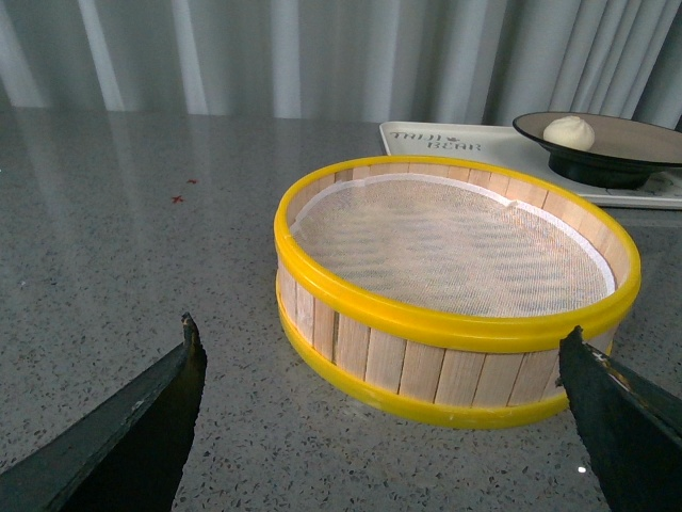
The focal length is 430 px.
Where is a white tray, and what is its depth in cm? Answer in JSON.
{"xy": [503, 146], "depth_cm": 64.4}
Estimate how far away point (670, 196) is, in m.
0.487
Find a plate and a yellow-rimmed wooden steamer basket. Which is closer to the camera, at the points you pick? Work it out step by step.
Plate: at (631, 149), depth ≈ 52.7 cm
Yellow-rimmed wooden steamer basket: at (449, 368), depth ≈ 19.0 cm
Comparison: 19.0 < 52.7
Answer: yellow-rimmed wooden steamer basket
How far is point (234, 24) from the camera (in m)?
0.657
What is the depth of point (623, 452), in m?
0.080
